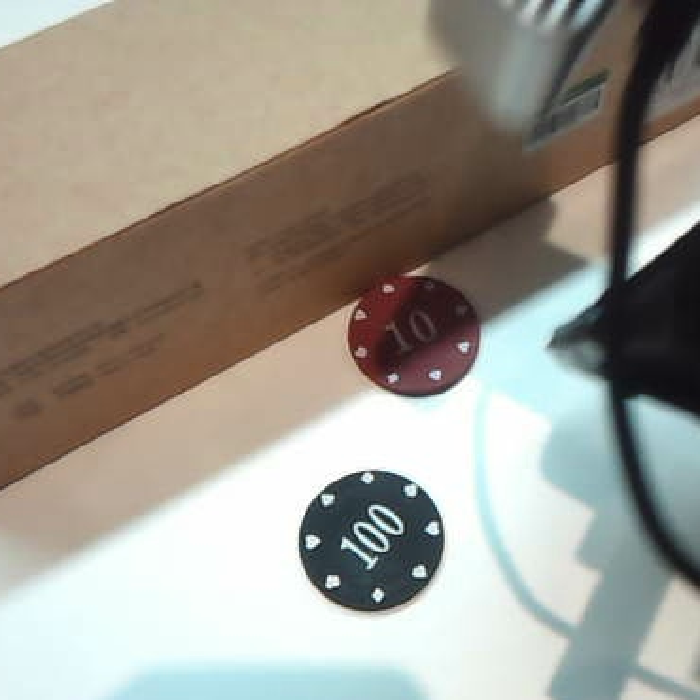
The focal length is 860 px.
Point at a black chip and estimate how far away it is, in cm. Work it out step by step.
Pixel: (371, 540)
Edge pixels: (299, 541), (443, 541)
Apparent span = 443 - 299 = 144 px
Real span: about 3.8 cm
Depth = focal length * real span / apparent span = 860 * 3.8 / 144 = 22.7 cm
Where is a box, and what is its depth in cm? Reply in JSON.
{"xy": [112, 190], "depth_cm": 18.6}
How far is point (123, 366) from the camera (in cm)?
21.8
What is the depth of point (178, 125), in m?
0.193
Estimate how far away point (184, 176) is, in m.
0.188
